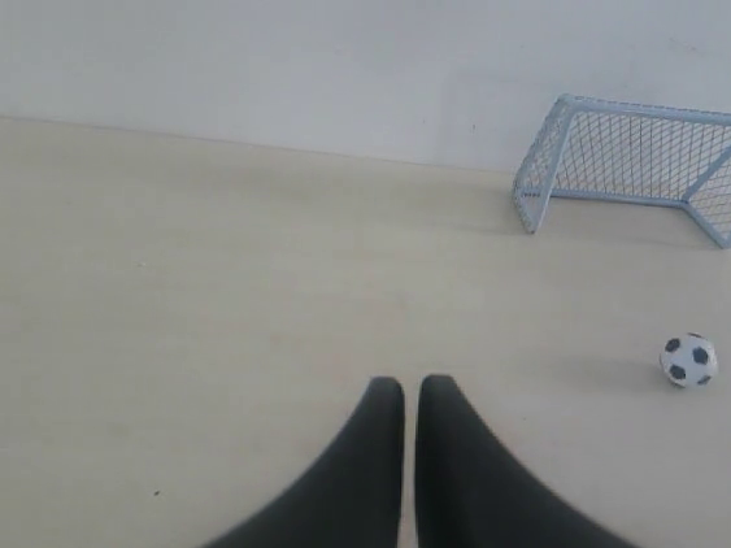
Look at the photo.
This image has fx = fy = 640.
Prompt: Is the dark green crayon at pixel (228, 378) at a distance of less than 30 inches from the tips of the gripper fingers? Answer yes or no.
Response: I can't see the dark green crayon here.

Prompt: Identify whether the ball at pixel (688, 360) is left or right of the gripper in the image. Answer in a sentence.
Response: That's right.

